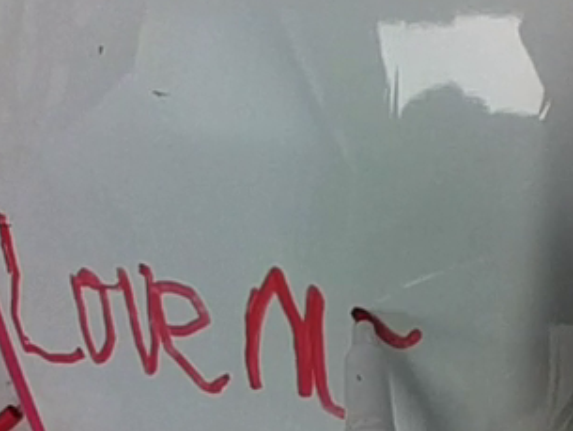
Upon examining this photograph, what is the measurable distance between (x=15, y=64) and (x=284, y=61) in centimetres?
7.5

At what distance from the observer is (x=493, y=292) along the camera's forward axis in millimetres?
120

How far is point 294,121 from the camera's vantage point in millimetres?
126

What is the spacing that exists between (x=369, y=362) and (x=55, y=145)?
0.09 meters

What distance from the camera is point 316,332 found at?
14.1 cm

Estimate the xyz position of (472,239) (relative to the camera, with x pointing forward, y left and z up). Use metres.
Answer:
(0.118, -0.035, -0.005)

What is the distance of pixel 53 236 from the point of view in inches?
6.58

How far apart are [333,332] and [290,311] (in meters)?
0.01

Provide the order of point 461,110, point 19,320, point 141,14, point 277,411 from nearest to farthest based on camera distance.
point 461,110
point 141,14
point 277,411
point 19,320

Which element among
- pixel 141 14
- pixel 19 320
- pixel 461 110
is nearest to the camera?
pixel 461 110

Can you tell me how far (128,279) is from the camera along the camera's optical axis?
160 millimetres

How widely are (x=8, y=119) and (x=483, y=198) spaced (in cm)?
12.1

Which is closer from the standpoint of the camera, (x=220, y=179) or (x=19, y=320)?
(x=220, y=179)

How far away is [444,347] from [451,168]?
1.51 inches

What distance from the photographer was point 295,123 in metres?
0.13

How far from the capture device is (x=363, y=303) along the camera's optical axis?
13.3 cm

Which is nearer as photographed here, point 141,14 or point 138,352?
point 141,14

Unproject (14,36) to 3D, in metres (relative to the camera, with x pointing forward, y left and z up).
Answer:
(0.149, 0.069, 0.044)

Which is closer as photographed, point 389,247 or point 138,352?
point 389,247

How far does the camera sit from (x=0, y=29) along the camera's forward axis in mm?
151

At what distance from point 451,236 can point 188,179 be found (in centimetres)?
5.8

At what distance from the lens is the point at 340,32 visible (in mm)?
115

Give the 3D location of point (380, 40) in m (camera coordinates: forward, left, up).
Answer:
(0.112, -0.016, 0.031)
